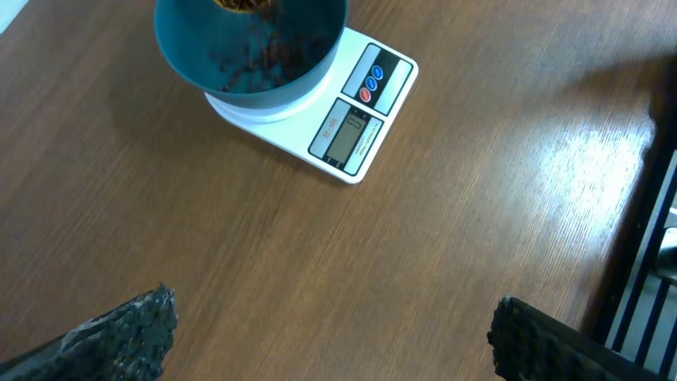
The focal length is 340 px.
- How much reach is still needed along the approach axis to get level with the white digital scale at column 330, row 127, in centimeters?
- 27.6 centimeters.
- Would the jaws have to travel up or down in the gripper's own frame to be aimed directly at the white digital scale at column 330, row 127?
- Down.
